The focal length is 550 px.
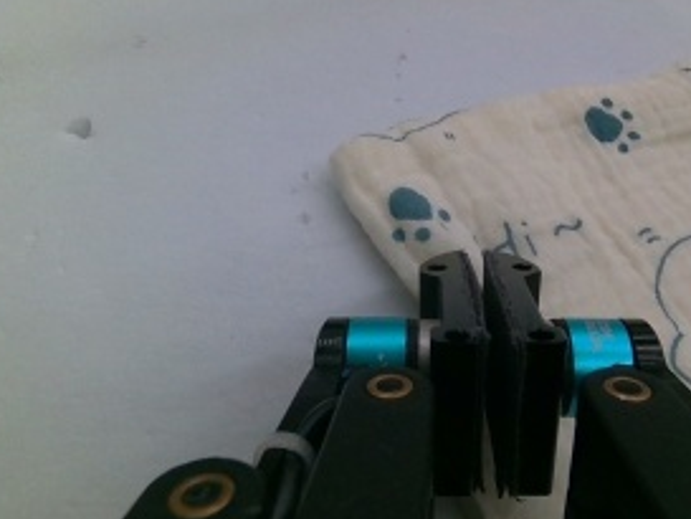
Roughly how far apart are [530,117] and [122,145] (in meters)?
0.10

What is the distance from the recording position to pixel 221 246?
0.405 feet

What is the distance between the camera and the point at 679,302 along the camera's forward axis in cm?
11.5

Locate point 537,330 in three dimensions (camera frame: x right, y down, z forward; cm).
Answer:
(2.7, 1.0, 7.4)

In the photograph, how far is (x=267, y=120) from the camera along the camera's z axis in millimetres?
145

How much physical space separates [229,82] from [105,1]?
0.162ft

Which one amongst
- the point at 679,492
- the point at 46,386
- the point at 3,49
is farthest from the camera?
the point at 3,49

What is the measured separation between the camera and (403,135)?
0.14 metres

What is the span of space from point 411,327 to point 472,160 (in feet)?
0.22

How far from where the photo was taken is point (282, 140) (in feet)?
0.46

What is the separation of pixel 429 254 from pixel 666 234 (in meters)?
0.07

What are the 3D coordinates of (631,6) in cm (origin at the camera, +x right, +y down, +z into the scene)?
(9.7, -8.7, 17.8)

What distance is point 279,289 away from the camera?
0.12 m

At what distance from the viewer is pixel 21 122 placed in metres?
0.14

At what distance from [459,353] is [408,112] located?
8.9cm

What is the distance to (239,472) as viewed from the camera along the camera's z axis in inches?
2.35

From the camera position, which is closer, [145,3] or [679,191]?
[679,191]

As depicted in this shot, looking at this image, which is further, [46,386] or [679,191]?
[679,191]

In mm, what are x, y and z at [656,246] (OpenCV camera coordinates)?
(75, -3, 124)

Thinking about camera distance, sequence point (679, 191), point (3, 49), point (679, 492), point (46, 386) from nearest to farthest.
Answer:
point (679, 492) → point (46, 386) → point (679, 191) → point (3, 49)

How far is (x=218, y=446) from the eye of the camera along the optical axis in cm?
10.0

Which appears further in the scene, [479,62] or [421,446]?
[479,62]

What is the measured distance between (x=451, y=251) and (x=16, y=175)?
10.0 cm
